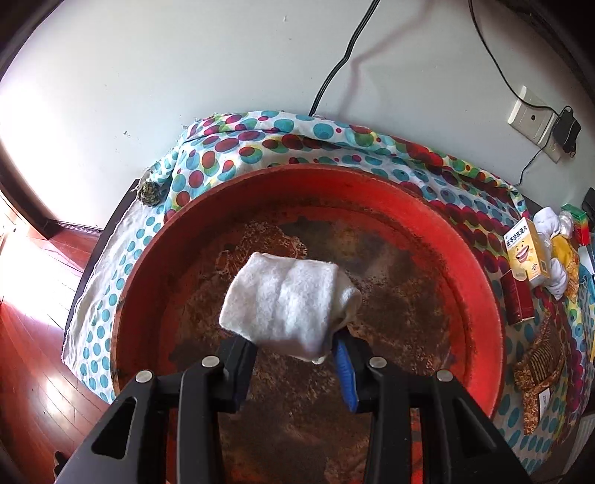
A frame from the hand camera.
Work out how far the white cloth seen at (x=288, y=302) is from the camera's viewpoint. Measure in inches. 3.9 inches
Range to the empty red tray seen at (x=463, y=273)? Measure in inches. 7.0 inches
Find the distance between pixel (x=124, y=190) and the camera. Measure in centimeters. 54.5 centimeters
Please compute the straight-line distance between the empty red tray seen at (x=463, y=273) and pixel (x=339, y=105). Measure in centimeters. 28.4 centimeters
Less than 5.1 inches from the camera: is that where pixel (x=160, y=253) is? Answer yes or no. no
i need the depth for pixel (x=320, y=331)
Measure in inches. 3.7 inches
